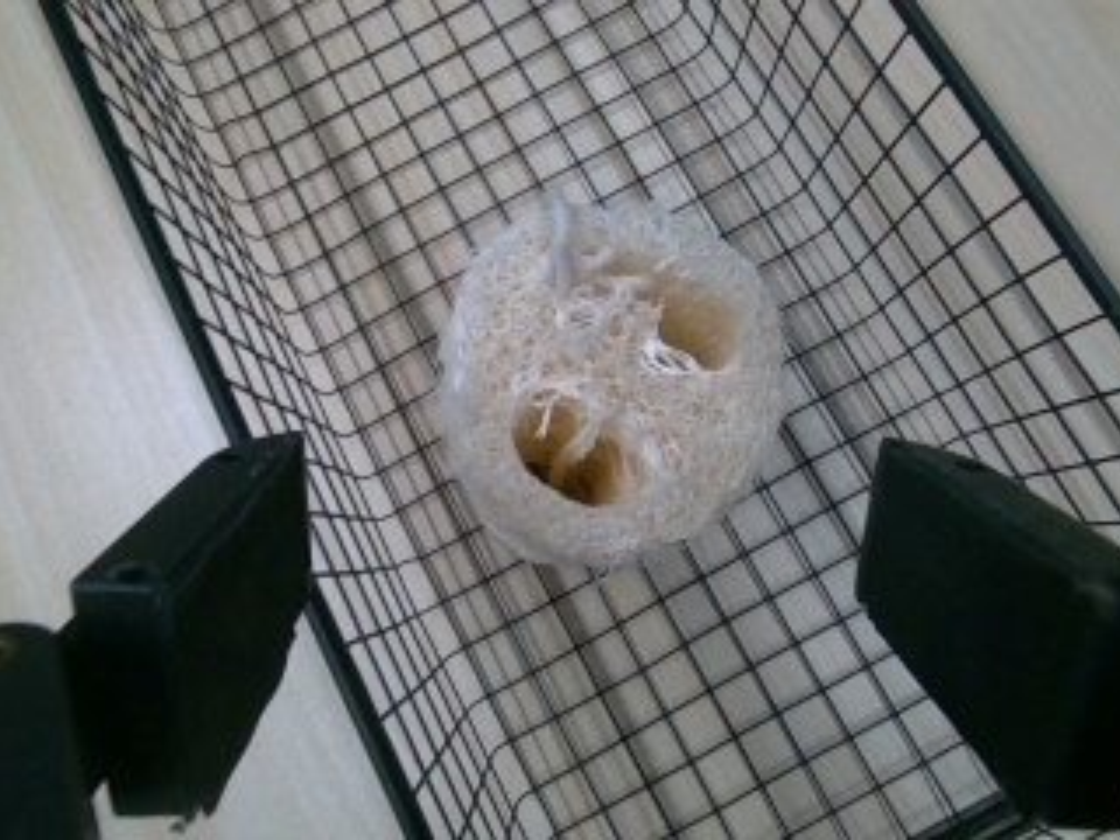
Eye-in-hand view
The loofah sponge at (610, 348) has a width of 6 cm.
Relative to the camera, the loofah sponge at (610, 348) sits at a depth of 13 cm.
